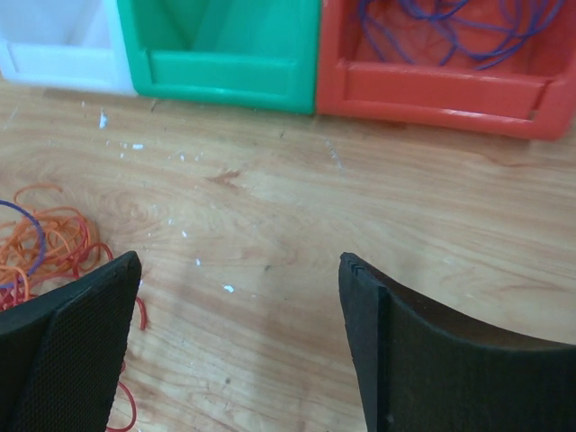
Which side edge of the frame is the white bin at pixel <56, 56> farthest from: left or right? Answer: Right.
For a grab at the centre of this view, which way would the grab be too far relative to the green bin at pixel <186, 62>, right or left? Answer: Right.
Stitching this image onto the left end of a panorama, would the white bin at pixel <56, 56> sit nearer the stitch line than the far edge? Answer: No.
